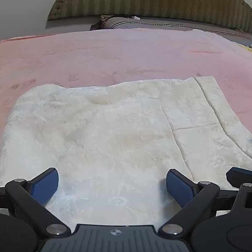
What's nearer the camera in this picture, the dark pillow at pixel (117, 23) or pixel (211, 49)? pixel (211, 49)
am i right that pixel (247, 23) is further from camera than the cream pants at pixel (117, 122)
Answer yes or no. yes
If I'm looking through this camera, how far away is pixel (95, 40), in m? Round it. 0.55 meters
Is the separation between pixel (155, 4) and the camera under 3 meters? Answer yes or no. yes
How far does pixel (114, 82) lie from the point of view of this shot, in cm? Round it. 33 centimeters
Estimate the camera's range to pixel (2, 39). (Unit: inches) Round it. 46 inches
